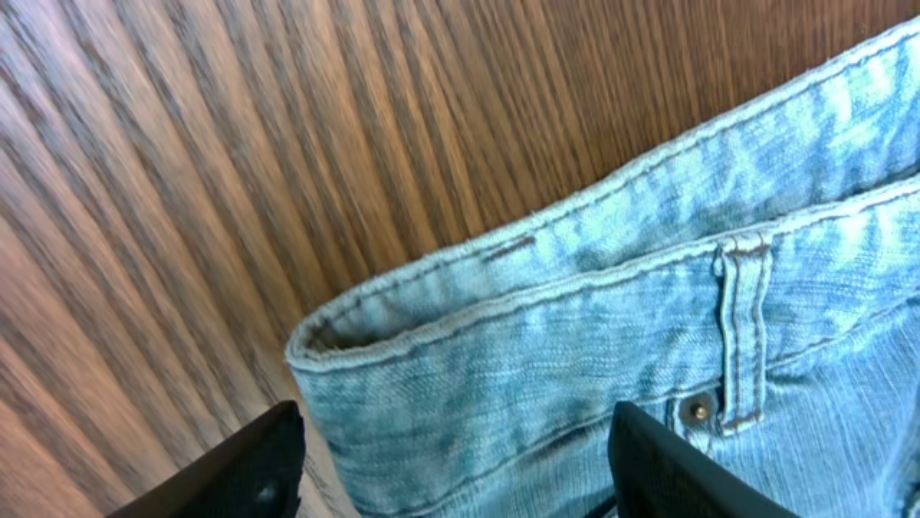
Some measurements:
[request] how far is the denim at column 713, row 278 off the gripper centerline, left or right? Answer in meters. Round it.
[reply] 0.06 right
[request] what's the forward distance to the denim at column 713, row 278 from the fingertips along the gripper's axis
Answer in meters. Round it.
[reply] 0.02
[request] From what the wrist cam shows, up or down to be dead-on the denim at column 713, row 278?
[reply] up
